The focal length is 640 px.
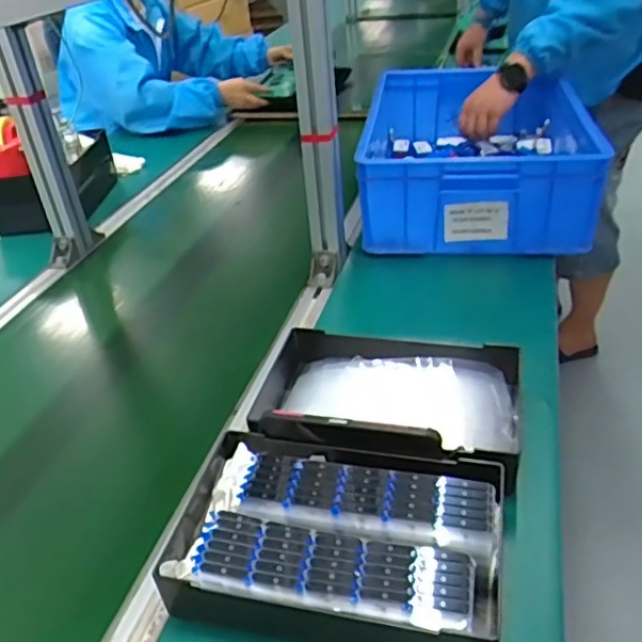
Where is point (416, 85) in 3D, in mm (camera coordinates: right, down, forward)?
(188, -463, 1265)

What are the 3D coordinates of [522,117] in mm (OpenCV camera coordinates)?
(387, -391, 1235)

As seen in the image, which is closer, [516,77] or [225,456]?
[225,456]

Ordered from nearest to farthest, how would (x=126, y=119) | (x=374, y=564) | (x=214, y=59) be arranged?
1. (x=374, y=564)
2. (x=126, y=119)
3. (x=214, y=59)

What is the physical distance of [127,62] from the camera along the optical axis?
4.900ft

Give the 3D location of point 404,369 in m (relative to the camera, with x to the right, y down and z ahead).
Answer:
(0.087, 0.050, 0.665)

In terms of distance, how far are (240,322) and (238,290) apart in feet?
0.318

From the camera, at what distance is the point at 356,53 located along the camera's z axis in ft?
8.296

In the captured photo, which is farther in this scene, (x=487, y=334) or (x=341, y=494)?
(x=487, y=334)

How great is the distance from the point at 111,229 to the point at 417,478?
32.27 inches

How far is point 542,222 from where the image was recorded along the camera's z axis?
893mm

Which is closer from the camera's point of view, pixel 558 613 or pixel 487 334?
pixel 558 613

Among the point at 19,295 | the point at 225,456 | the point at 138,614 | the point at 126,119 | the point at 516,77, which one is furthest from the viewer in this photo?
the point at 126,119

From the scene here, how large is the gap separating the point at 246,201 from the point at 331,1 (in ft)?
3.607

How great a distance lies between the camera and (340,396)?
0.672 m

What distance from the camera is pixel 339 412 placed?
66.2 cm

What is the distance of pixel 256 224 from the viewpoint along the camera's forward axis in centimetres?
183.0

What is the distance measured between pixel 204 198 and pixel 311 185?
2.874 ft

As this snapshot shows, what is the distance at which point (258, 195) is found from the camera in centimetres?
177.4

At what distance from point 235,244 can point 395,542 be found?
4.869ft

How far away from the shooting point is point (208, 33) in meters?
1.829

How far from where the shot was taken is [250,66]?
1.819 metres

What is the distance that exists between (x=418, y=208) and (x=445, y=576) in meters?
0.572
